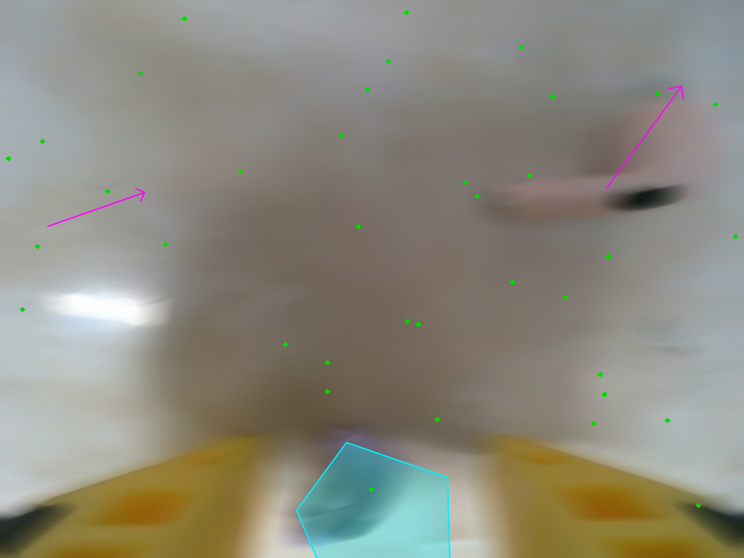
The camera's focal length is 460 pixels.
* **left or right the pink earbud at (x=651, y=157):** Right.
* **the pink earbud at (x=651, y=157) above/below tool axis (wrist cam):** 6.0 centimetres up.
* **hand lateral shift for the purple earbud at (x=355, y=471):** 0.4 centimetres left.
